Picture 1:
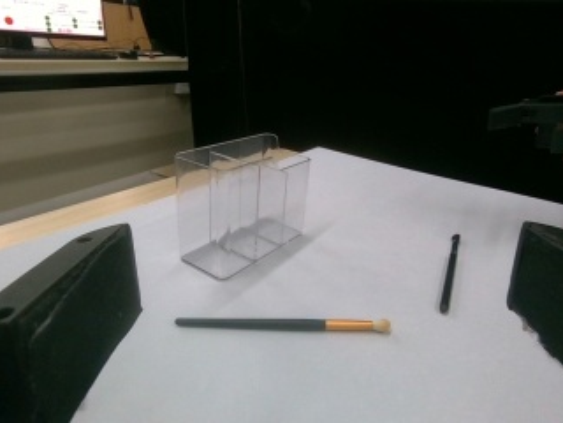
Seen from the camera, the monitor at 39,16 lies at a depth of 146.9 cm.
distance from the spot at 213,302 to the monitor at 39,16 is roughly 167.4 cm
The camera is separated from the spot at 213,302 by 30.5 cm.
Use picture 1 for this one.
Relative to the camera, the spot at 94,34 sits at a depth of 163.4 cm.
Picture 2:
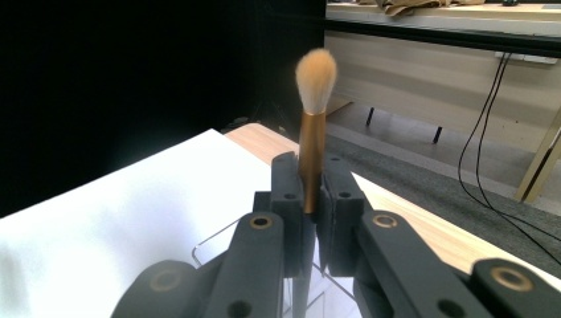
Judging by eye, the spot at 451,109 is 122.8 cm from the camera.
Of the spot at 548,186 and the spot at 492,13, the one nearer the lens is the spot at 492,13.
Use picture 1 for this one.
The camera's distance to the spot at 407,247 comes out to 40.8 cm.
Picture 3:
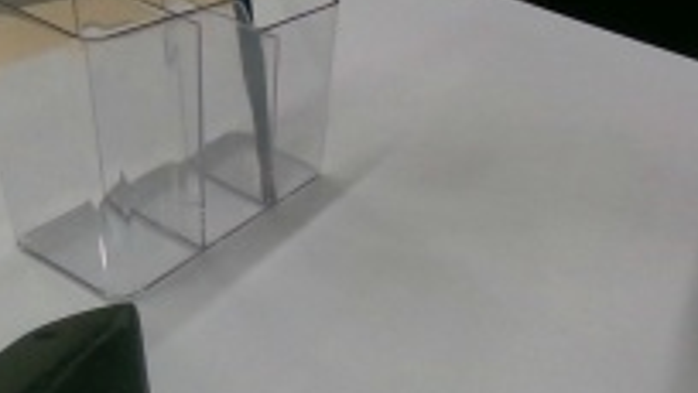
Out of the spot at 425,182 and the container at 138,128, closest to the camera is the container at 138,128.
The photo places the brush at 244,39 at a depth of 27.9 cm.
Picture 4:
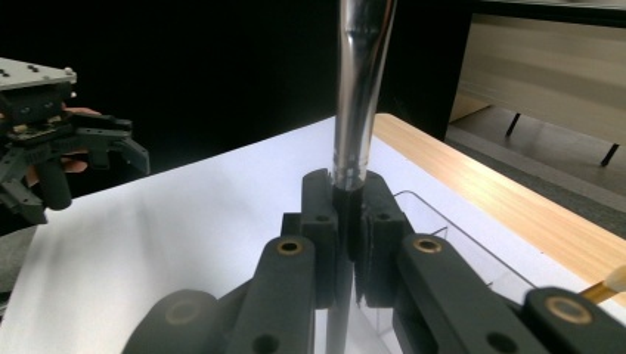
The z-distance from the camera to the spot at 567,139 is 158.1 cm.
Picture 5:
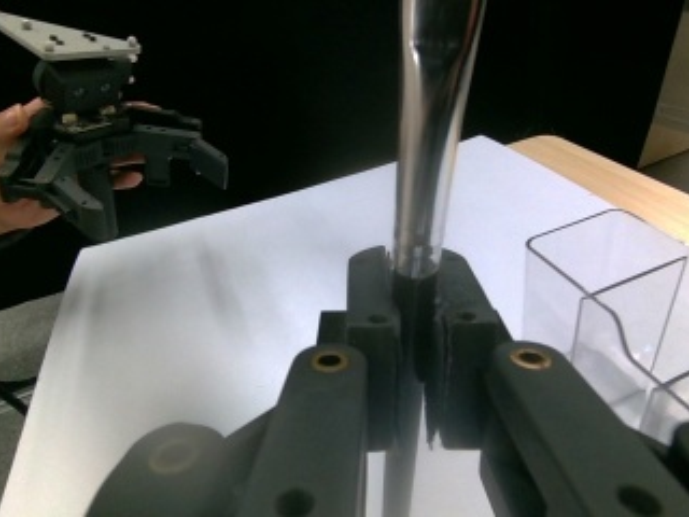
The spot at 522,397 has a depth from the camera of 6.0 cm.
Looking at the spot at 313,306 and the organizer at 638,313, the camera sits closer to the organizer at 638,313.
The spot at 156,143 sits 36.2 cm from the camera.
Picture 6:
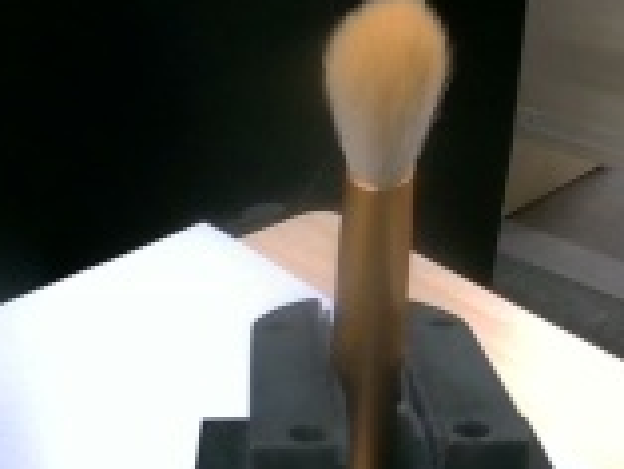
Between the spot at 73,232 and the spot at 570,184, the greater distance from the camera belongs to the spot at 570,184.
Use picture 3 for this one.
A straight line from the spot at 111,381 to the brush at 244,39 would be 21.2 cm long.
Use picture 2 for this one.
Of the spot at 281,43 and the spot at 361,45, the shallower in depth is the spot at 281,43.
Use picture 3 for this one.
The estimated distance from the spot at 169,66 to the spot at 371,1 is 34.0 cm.
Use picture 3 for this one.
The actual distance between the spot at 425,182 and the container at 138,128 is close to 15.8 cm.
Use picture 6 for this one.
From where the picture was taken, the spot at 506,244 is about 188.7 cm away.
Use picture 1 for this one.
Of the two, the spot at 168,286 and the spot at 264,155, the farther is the spot at 264,155.
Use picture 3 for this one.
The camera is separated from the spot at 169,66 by 25.4 cm.
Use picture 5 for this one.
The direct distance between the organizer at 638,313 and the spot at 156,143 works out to 33.9 cm.
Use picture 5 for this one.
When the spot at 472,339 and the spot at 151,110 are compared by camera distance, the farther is the spot at 151,110.
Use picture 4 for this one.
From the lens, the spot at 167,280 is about 33.4 cm away.
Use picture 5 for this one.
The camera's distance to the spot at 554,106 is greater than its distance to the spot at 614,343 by 93.0 cm.
